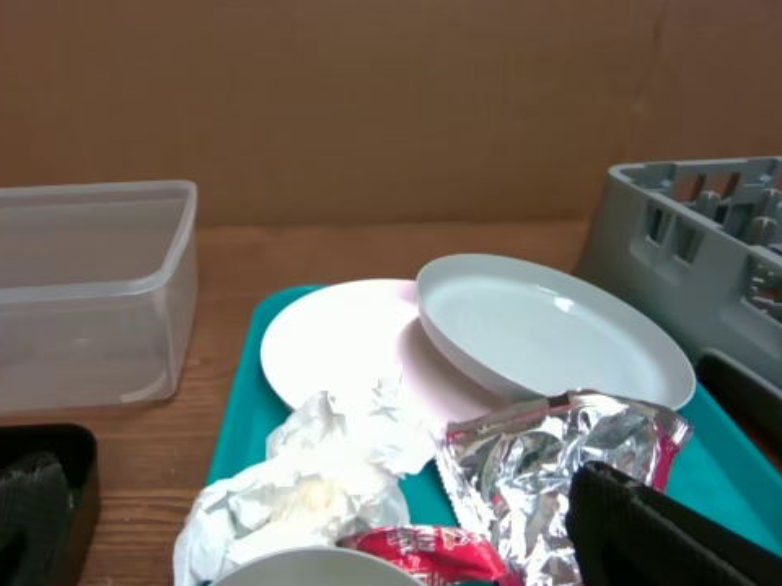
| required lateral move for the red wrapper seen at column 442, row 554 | right |
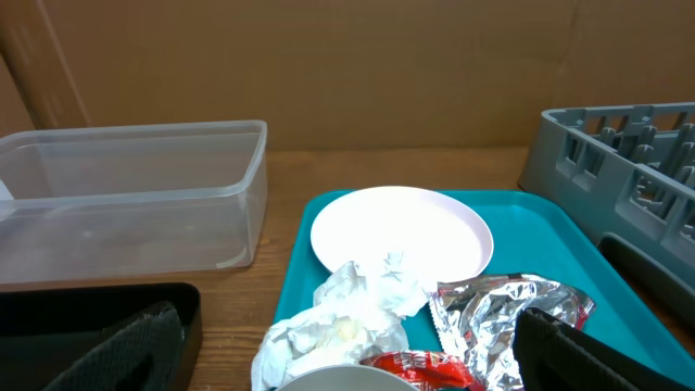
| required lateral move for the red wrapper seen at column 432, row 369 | right |
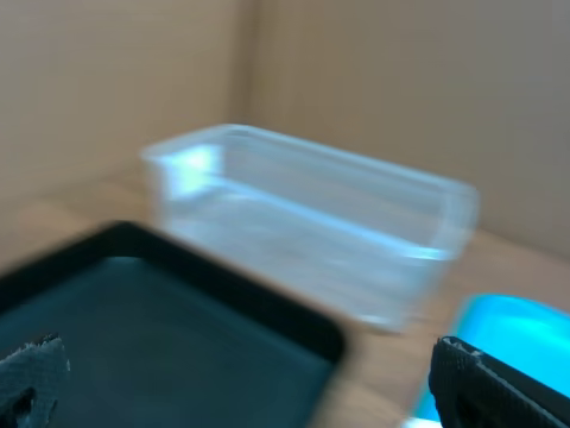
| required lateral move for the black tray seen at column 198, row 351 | left |
